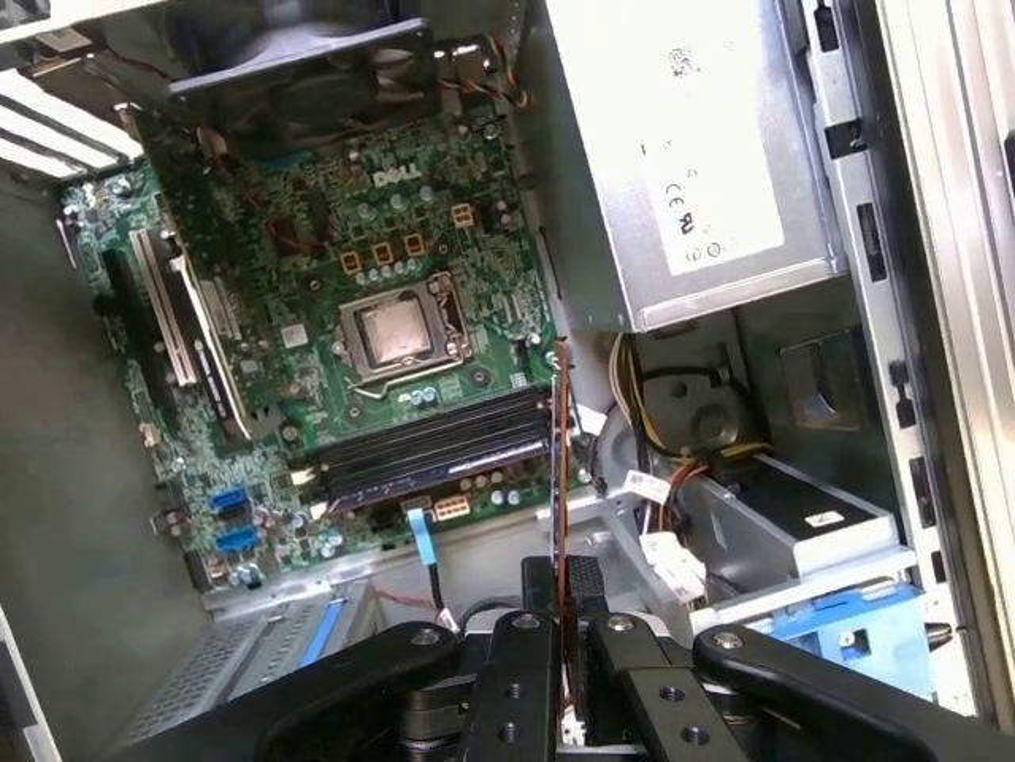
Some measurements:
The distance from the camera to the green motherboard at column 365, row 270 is 353 millimeters.
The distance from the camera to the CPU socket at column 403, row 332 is 354 millimeters.
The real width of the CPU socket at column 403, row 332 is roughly 66 millimeters.
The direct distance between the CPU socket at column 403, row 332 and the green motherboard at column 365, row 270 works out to 41 millimeters.
